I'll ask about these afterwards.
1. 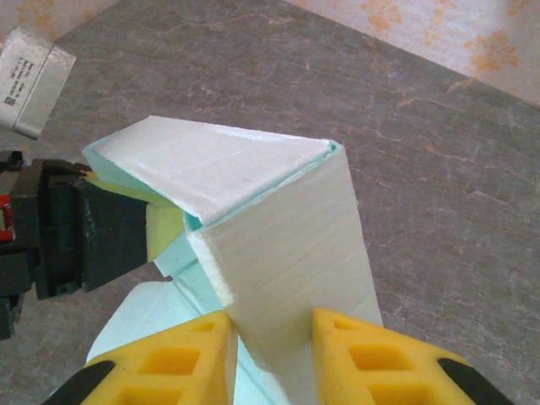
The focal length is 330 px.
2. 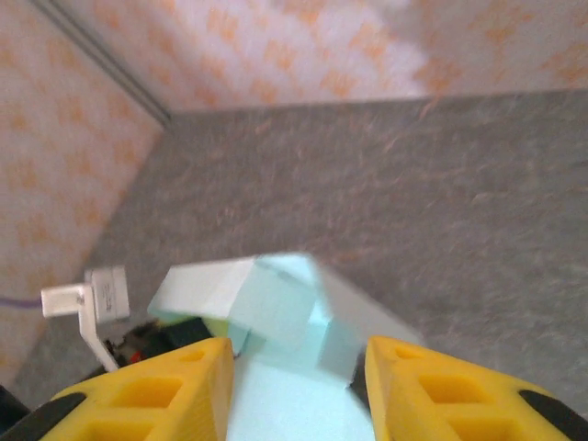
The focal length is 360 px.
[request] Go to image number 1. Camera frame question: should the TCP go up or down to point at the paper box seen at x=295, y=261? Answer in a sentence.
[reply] Head up to aim at the paper box seen at x=295, y=261.
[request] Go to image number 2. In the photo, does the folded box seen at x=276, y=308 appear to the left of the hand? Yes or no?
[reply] yes
